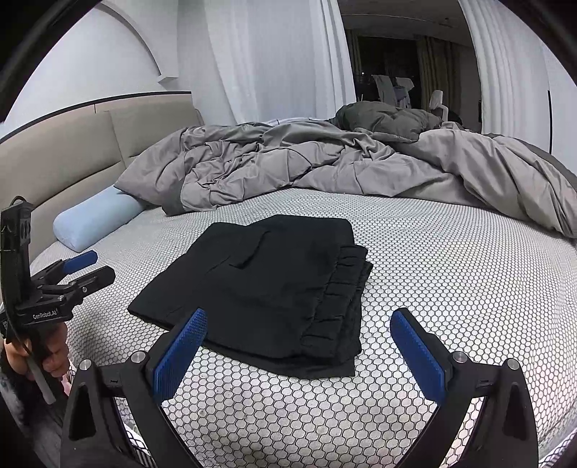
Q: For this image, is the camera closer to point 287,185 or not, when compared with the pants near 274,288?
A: No.
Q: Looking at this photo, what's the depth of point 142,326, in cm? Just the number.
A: 25.8
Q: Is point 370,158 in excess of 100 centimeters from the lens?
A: No.
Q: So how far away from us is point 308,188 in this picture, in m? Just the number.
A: 0.727
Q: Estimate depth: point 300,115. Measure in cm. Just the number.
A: 176.9
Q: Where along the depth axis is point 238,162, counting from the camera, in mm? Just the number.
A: 819
